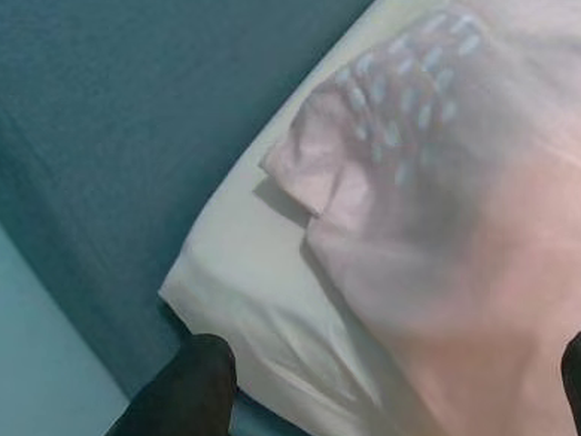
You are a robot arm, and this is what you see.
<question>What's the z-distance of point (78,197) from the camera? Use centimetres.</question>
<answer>43.9 cm</answer>
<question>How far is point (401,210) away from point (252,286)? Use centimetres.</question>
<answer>13.7 cm</answer>
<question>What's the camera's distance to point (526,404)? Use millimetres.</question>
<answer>213 mm</answer>
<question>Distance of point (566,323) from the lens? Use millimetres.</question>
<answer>205 mm</answer>
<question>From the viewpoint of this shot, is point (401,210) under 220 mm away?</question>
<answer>no</answer>
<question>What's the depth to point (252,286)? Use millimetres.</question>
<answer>429 mm</answer>
